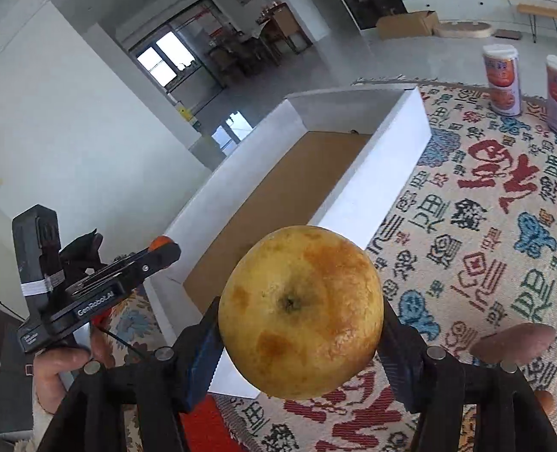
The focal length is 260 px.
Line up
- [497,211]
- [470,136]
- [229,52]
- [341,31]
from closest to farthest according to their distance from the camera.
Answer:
[497,211], [470,136], [341,31], [229,52]

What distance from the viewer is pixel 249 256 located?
0.096m

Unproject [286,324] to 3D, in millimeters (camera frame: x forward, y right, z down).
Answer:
(78, 2, 30)

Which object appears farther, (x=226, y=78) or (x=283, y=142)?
(x=226, y=78)

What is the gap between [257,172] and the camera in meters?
0.546

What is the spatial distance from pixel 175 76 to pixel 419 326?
563.8cm

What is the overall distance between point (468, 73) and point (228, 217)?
1753mm

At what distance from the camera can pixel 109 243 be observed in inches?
68.40

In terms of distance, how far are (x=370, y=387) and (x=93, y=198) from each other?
201.6cm

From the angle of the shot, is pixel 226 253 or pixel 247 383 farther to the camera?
pixel 226 253

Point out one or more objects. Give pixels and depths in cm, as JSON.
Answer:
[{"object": "box", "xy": [380, 161], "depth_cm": 29.5}, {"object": "patterned cloth", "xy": [488, 213], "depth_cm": 24.7}]

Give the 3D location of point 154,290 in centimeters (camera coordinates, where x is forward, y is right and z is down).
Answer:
(37.3, -19.5, 9.8)

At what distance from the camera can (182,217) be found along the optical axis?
1.551 feet

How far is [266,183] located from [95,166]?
165.5 cm

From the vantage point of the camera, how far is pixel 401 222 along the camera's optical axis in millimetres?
320

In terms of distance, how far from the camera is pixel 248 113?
108.46 inches

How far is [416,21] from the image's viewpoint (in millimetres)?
1672

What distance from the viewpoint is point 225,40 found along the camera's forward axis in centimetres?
409.1
